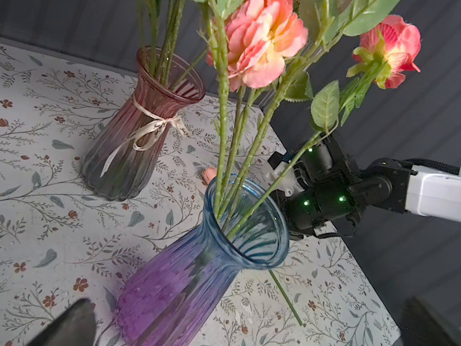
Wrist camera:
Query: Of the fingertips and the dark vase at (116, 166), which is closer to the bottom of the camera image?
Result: the fingertips
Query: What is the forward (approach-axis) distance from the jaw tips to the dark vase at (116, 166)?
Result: approx. 31.7 cm
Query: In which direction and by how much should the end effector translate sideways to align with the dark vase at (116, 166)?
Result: left 18.2 cm
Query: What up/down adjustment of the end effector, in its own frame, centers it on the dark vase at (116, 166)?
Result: down 14.4 cm
